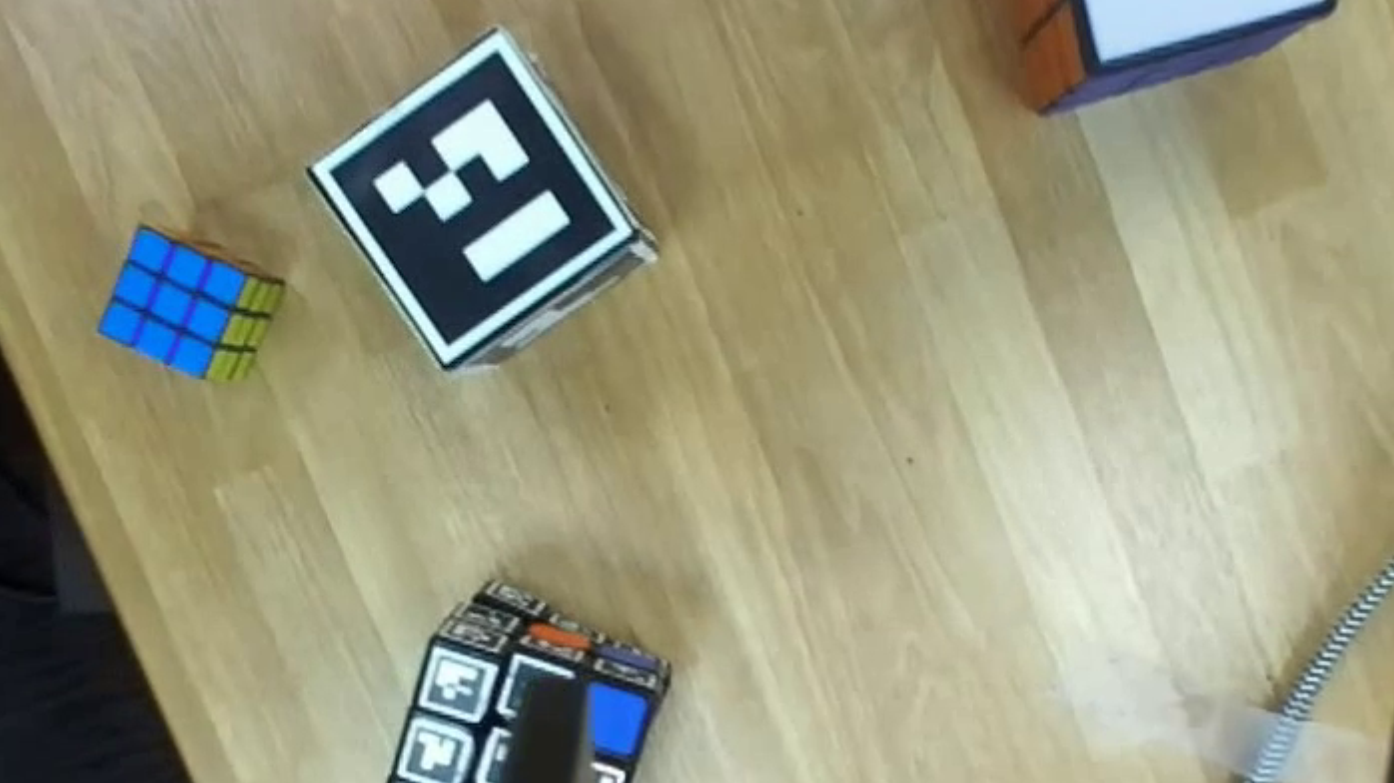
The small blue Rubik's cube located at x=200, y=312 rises 3 cm from the work surface.
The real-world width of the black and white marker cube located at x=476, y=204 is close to 5 cm.
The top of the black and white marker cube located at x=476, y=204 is 5 cm above the work surface.
